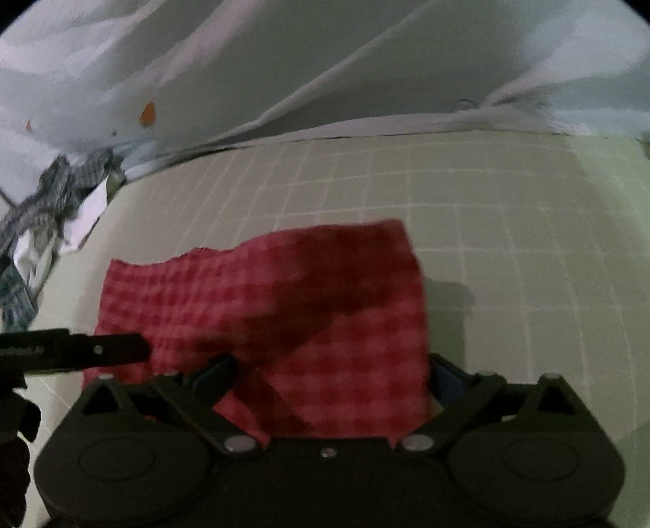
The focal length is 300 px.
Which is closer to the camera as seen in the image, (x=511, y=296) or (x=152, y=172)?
(x=511, y=296)

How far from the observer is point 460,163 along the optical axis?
26.2 centimetres

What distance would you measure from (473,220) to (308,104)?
0.232 metres

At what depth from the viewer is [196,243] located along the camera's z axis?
0.963 feet

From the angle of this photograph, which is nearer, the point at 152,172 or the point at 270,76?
the point at 270,76

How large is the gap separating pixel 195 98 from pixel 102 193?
301 millimetres

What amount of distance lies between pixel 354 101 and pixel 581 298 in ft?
0.977

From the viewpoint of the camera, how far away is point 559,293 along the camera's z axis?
162 mm

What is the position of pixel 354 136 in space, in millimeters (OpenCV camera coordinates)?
(29, -174, 329)

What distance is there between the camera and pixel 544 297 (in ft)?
0.541

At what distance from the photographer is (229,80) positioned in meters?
0.290

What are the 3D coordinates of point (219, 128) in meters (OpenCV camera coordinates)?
(-0.155, -0.215, 0.363)

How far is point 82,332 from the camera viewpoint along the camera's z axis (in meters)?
0.271

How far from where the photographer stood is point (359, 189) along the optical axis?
27.4 cm

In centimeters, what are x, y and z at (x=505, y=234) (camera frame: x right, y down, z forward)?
(13.5, -3.7, 20.2)

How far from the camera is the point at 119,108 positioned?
1.085 feet

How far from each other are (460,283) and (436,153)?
16.3cm

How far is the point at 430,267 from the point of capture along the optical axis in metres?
0.203

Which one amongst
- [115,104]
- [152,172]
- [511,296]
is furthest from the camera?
[152,172]

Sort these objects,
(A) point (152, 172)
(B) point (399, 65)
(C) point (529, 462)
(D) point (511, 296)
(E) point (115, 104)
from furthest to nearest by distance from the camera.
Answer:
(A) point (152, 172) → (E) point (115, 104) → (B) point (399, 65) → (D) point (511, 296) → (C) point (529, 462)

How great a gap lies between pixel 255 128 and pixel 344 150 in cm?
13.2

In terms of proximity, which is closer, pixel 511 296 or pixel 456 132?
pixel 511 296

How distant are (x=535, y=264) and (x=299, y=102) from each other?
0.990 ft
